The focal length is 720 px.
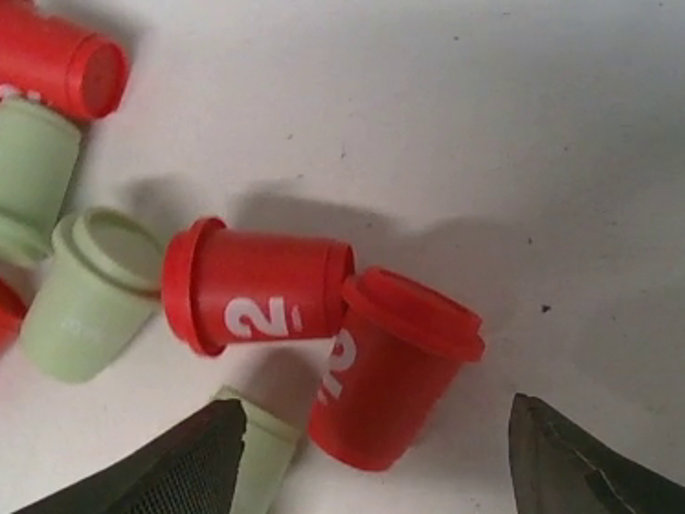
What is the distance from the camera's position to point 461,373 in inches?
7.13

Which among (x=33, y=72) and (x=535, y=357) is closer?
(x=535, y=357)

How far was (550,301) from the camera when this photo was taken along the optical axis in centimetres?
17.7

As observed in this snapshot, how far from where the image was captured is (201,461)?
0.391 ft

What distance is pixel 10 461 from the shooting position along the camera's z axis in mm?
227

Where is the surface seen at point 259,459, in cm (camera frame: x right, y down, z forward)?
(-2.0, 5.0, 17.5)

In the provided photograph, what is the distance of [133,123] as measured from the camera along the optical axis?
23.2cm

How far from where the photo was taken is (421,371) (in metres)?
0.158

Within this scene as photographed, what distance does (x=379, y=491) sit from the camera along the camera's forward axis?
183 millimetres

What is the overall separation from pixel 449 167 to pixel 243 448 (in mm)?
89

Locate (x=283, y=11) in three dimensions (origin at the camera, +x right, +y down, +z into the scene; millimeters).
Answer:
(-17, -71, 220)

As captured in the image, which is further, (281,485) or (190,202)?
(190,202)

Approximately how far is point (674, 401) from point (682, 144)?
0.062 meters

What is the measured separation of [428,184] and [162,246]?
0.257 ft

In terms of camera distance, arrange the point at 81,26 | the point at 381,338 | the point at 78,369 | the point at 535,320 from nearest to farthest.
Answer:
1. the point at 381,338
2. the point at 535,320
3. the point at 78,369
4. the point at 81,26

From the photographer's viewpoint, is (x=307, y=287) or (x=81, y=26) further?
(x=81, y=26)

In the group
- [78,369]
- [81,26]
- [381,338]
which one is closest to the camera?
[381,338]

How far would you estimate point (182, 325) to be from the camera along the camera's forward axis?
0.579 feet

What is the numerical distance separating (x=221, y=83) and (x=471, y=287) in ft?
0.323

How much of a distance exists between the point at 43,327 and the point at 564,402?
0.138 metres

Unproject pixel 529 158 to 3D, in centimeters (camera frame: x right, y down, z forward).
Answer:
(4.8, -2.5, 18.5)

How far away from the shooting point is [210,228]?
18.4 cm

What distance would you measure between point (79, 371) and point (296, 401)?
0.202 ft
